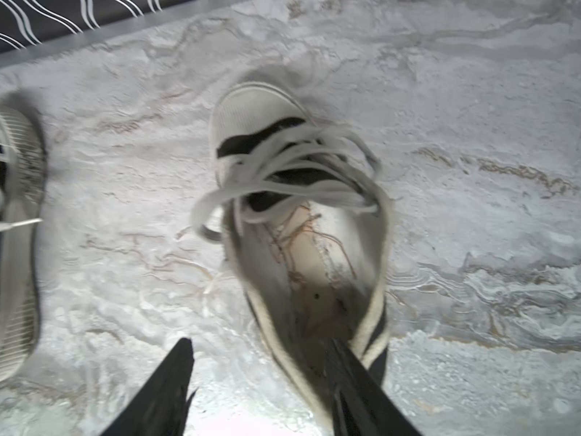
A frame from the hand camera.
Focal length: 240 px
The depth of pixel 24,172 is 20.5 cm.
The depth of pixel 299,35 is 24.5 cm.
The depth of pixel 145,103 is 23.4 cm.
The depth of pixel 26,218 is 20.9 cm.
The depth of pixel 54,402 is 20.4 cm.
